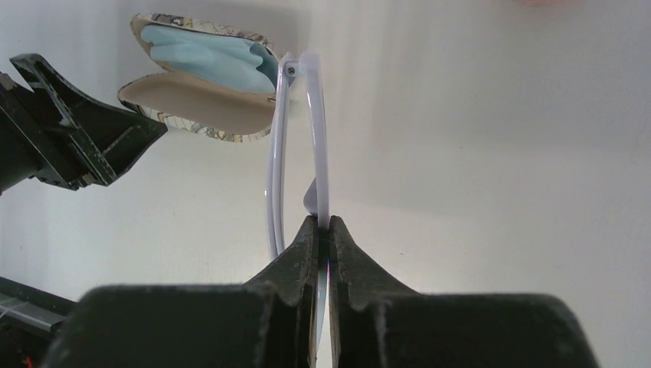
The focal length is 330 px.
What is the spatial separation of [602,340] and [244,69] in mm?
330

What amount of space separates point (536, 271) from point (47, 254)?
1.777ft

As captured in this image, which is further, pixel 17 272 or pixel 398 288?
pixel 17 272

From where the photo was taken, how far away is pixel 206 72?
1.000 ft

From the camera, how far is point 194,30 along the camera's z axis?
262 millimetres

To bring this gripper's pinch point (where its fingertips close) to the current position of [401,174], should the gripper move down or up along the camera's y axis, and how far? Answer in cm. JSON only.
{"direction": "up", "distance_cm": 2.5}

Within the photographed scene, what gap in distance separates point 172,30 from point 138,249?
234mm

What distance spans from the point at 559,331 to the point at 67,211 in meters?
0.50

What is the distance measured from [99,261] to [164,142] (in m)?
0.17

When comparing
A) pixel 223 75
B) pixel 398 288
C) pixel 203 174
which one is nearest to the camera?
pixel 398 288

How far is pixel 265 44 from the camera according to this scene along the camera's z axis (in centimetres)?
24.1

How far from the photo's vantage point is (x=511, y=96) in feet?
0.77

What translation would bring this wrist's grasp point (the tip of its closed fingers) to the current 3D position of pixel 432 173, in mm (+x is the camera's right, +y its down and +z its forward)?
(82, -25, 106)

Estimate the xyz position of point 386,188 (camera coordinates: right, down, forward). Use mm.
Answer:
(47, 4, 268)

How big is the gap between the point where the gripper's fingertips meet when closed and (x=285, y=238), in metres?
0.16

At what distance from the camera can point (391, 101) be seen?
263 mm

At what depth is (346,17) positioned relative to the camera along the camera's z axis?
0.889 feet

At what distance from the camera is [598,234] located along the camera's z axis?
222 mm

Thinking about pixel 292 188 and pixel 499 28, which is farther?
pixel 292 188

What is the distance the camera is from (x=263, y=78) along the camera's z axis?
26.9 cm

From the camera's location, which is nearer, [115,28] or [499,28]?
[499,28]

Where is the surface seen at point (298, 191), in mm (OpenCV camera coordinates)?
(-27, 6, 294)

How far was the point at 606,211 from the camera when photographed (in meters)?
0.22

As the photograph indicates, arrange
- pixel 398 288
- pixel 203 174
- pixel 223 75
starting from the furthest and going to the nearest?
pixel 203 174, pixel 223 75, pixel 398 288

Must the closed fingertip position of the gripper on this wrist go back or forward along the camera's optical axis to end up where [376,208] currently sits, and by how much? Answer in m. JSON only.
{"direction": "forward", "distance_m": 0.122}

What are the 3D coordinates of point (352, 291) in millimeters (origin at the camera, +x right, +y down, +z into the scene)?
(5, 23, 70)

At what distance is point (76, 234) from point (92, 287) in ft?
0.22
